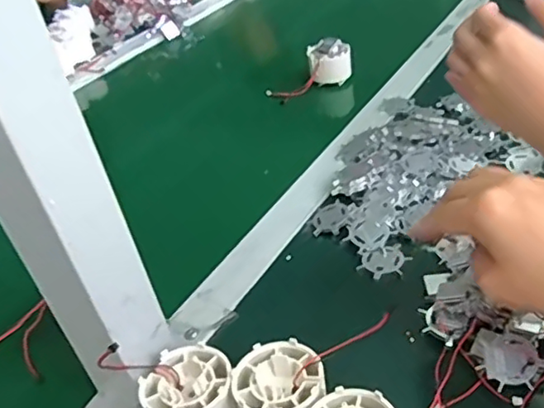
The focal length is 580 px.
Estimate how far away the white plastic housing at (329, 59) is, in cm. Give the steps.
Endpoints: (329, 37), (329, 86)
Physical size ≈ 6.0 cm
Apparent size = 86 − 37 = 49 px
Distance from the camera = focal length × physical size ÷ apparent size = 580 × 6.0 ÷ 49 = 71.0 cm
